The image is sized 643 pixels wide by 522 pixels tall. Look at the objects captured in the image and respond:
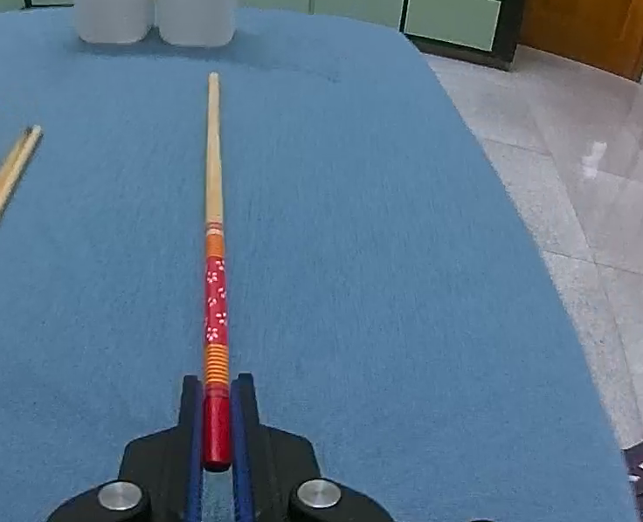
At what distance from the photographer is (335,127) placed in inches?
13.32

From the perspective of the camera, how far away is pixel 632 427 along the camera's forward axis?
0.82 m

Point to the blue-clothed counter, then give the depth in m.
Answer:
(347, 201), 0.278 m

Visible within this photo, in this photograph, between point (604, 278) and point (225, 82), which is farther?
point (604, 278)

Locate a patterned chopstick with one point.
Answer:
(213,218)

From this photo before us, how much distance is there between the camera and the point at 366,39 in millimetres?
490

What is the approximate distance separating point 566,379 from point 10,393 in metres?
0.22

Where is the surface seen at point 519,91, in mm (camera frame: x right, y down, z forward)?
(781, -633, 1894)

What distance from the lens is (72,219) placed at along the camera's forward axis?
0.775 ft

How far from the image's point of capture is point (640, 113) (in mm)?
2047

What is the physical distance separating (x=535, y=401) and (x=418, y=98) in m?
0.27

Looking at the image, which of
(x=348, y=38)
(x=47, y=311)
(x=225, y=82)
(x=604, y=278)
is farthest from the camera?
(x=604, y=278)

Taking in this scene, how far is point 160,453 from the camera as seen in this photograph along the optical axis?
0.283 ft

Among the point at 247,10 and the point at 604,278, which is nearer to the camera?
the point at 247,10

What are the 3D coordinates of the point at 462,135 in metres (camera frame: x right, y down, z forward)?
(0.100, -0.085, 0.358)

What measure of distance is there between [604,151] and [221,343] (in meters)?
1.85

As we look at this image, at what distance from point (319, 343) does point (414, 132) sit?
0.20 m

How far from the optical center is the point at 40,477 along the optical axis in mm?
142

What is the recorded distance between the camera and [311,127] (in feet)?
1.10
